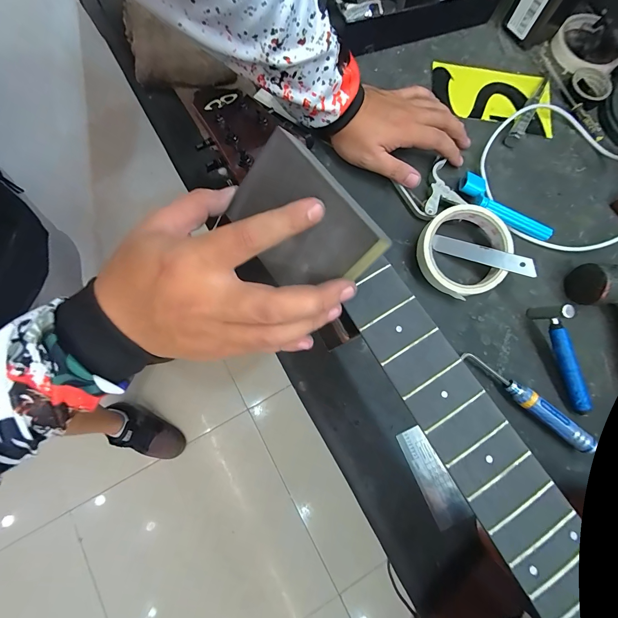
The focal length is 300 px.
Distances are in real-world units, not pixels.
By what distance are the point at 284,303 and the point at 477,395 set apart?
139 millimetres

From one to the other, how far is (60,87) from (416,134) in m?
0.560

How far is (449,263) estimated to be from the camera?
0.332 m

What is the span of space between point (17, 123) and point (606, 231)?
0.853m

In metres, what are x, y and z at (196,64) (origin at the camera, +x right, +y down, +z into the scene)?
(-0.127, -0.276, 0.338)

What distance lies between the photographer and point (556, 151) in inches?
14.29

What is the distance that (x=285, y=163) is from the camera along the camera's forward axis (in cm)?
18.6

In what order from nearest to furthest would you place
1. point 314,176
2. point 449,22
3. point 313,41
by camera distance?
point 314,176, point 313,41, point 449,22

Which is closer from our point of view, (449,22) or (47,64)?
(449,22)

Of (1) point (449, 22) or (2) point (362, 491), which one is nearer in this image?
(2) point (362, 491)

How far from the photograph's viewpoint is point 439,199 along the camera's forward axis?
0.332m

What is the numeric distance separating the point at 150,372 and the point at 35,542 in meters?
0.638

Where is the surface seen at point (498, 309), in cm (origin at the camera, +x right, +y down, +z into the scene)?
(20.2, 0.1, 32.1)

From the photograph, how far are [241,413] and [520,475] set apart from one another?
921 mm

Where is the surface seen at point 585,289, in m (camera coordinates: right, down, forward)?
(0.282, -0.020, 0.305)

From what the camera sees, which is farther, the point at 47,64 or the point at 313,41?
the point at 47,64

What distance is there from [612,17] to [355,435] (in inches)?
22.95

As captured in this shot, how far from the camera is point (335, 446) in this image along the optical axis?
0.289 m

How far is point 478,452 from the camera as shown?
186mm

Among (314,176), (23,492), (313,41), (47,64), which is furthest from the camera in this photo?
(23,492)

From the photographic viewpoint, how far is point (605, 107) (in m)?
0.368

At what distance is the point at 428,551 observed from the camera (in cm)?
27.3

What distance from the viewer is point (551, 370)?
0.309 meters
